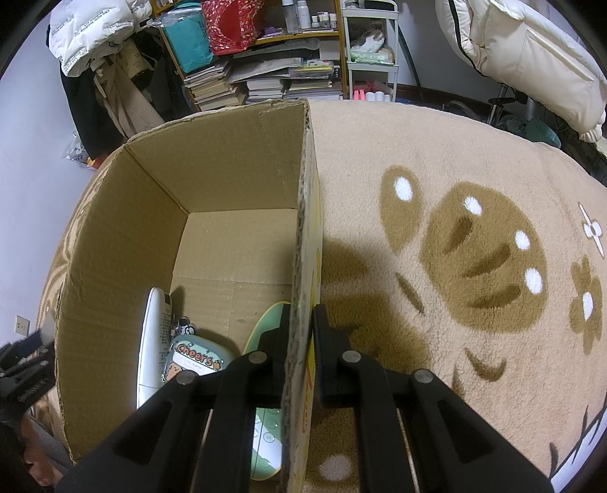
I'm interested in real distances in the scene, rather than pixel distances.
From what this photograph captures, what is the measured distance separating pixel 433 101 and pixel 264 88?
856mm

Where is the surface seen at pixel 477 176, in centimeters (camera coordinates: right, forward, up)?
(19.8, 20.3, 8.6)

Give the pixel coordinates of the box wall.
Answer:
(304, 266)

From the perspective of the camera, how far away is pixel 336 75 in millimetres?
759

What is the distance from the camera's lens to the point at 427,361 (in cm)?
14.0

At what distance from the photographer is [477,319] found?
14.4 cm

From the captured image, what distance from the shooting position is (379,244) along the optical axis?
0.186 meters

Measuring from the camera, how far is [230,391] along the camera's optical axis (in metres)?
0.062

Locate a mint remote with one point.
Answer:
(266, 436)

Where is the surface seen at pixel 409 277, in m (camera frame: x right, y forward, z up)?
(0.084, 0.170, -0.020)

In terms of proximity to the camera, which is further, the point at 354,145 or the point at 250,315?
the point at 354,145

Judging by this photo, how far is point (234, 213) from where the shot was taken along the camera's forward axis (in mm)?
213

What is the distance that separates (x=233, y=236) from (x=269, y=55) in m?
0.946

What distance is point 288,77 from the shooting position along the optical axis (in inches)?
30.00

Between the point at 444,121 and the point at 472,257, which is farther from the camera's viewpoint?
the point at 444,121

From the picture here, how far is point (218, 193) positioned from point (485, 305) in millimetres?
248

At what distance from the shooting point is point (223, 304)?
0.594ft

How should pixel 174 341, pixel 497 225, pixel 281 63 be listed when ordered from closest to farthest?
1. pixel 174 341
2. pixel 497 225
3. pixel 281 63

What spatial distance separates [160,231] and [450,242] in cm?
25.7

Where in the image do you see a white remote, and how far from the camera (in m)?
(154, 341), 0.140 m
